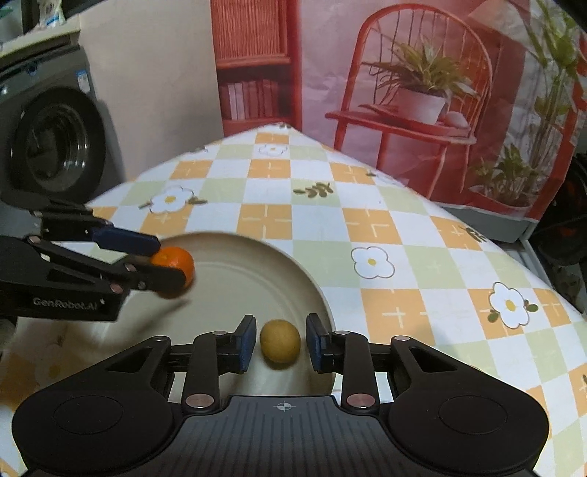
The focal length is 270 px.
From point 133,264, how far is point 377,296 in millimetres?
182

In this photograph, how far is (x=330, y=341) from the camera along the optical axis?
0.10 m

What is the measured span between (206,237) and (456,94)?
73.2 cm

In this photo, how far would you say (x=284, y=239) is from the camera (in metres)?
0.26

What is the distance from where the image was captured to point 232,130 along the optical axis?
66.6 cm

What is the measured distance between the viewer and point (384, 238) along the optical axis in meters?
0.26

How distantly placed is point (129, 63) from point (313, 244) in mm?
1081

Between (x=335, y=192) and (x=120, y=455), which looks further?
(x=335, y=192)

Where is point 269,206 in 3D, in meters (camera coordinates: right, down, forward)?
(-0.012, -0.054, 0.294)

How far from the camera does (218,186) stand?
32.3cm

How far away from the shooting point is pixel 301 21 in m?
0.45

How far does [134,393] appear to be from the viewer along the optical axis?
5.4 centimetres

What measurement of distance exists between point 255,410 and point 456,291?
229mm

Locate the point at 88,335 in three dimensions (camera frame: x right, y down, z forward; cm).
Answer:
(-15.7, 6.5, 17.7)

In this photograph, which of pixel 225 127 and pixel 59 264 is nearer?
pixel 59 264

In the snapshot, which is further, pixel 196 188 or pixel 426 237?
pixel 196 188

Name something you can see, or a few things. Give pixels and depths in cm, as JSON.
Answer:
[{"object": "brown fruit", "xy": [281, 345], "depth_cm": 16.0}]

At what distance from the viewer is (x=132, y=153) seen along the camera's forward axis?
1043 mm
